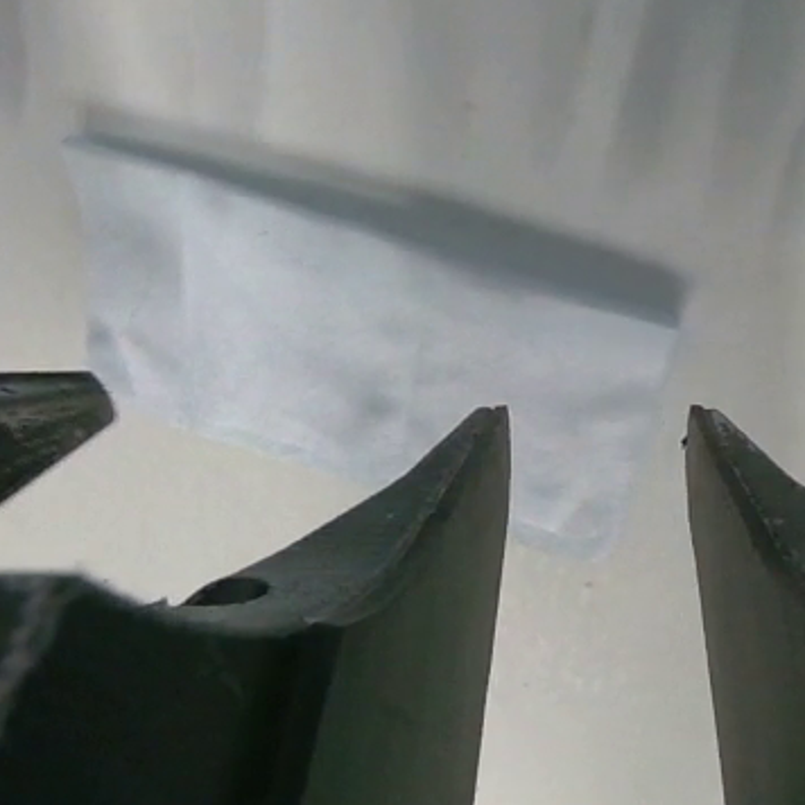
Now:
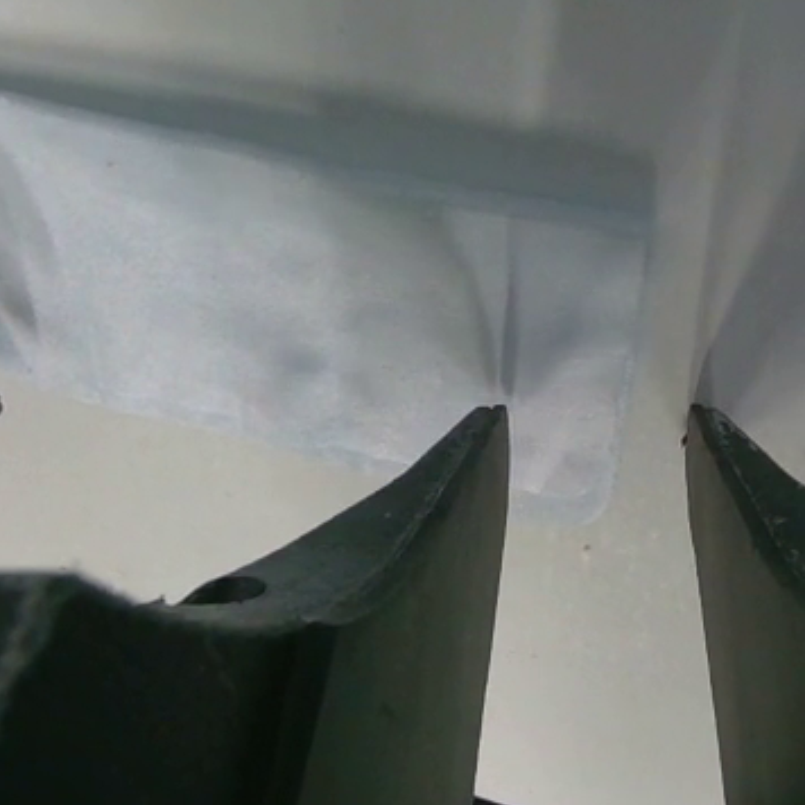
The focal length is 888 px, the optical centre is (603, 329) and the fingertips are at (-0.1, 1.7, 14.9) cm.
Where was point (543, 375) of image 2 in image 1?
[574, 432]
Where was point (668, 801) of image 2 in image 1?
out of view
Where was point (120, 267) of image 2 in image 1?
[243, 316]
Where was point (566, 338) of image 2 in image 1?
[597, 404]
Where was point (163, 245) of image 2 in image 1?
[285, 301]
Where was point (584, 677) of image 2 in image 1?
[577, 708]
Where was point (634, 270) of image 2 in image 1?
[660, 356]
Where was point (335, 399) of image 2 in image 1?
[400, 439]
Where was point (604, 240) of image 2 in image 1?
[640, 328]
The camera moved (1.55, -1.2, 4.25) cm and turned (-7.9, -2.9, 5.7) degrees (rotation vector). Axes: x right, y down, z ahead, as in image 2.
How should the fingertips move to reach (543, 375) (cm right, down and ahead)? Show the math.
Match in image 1: (574, 432)
Lens distortion: small
With the camera's turn undone = (574, 432) rotated by (7.9, 2.9, -5.7) degrees = (623, 309)
Parallax in x = 623 - 543 = 80 px
Pixels from centre = 623 - 603 = 20 px
Depth = (focal length * move right - pixels from centre * move ahead) / parallax = (888 * 1.55 - 20 * 4.25) / 80 = (1376.4 - 85) / 80 = 1291.4 / 80 = 16.1 cm
Right of the camera = (x - centre x) * depth / focal length = (543 - 603) * 16.1 / 888 = -1.1 cm
Down from the camera = (y - centre y) * depth / focal length = (375 - 329) * 16.1 / 888 = 0.8 cm
From the fingertips = (right, down, depth) - fingertips = (-1.1, 0.8, 16.1) - (-0.1, 1.7, 14.9) = (-1.0, -0.9, 1.2) cm
Between the fingers? maybe
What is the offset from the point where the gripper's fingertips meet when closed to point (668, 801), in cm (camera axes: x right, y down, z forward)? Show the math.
Match in image 1: out of view, so can't triangulate
Depth by eye ≈ 21.1 cm
Right of the camera = (x - centre x) * depth / focal length = (668 - 603) * 21.1 / 888 = 1.5 cm
Down from the camera = (y - centre y) * depth / focal length = (801 - 329) * 21.1 / 888 = 11.2 cm
From the fingertips = (right, down, depth) - fingertips = (1.5, 11.2, 21.1) - (-0.1, 1.7, 14.9) = (1.6, 9.5, 6.2) cm
Between the fingers? no
